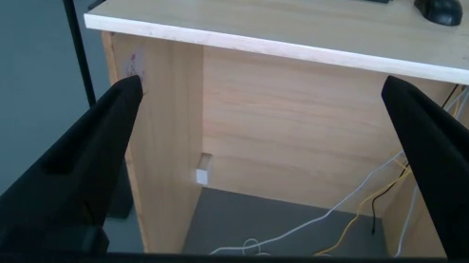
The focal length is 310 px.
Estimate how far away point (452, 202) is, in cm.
8.7
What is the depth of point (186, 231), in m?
1.174
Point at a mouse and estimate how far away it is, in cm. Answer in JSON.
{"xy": [439, 6], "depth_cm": 46.3}
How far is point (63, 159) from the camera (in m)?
0.084
